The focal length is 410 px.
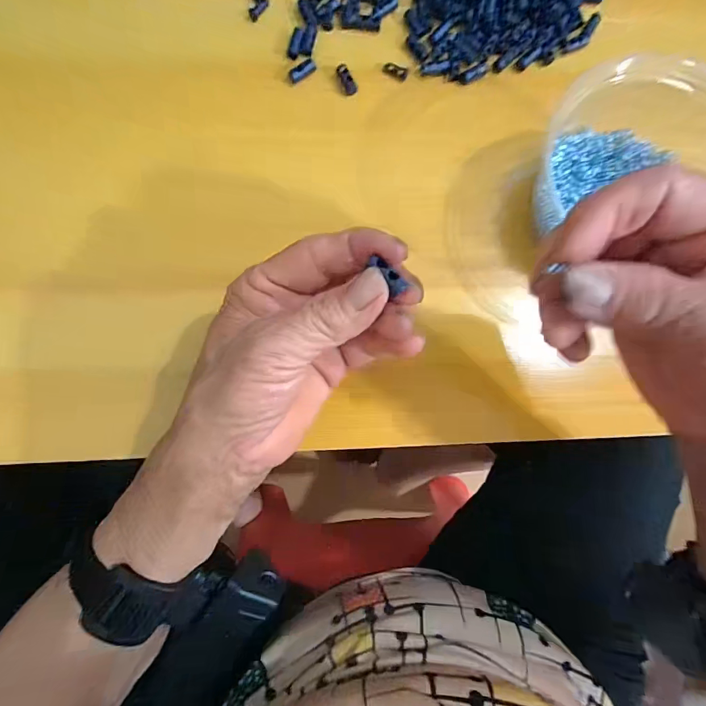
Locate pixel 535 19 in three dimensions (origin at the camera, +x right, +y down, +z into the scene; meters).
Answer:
(0.126, -0.230, 0.284)

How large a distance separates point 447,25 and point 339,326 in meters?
0.25

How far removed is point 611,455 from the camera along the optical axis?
36.4cm

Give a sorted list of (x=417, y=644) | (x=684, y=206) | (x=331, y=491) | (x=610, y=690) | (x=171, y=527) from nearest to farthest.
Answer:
(x=684, y=206) < (x=171, y=527) < (x=417, y=644) < (x=610, y=690) < (x=331, y=491)

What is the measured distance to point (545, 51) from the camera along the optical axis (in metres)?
0.28

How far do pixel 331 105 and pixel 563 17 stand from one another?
0.18m

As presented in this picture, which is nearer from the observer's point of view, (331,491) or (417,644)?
(417,644)

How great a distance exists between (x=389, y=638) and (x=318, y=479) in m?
0.46

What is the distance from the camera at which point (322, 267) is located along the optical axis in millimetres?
179

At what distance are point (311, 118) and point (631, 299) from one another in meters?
0.23

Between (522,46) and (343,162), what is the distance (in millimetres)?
150

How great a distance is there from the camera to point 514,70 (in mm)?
288

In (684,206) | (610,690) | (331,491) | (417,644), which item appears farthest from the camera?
(331,491)

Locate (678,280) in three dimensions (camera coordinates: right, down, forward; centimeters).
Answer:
(11.1, -2.5, 14.0)

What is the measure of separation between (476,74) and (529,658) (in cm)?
40.1

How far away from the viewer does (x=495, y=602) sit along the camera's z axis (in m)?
0.31

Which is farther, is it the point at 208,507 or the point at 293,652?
the point at 293,652

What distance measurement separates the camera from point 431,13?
28.1cm

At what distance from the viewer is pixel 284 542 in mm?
595

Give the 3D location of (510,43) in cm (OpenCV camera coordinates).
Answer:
(10.8, -21.3, 28.3)

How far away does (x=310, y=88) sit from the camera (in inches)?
10.79

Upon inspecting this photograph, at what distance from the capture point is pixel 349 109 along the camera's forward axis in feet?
0.91

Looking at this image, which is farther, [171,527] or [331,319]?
[171,527]
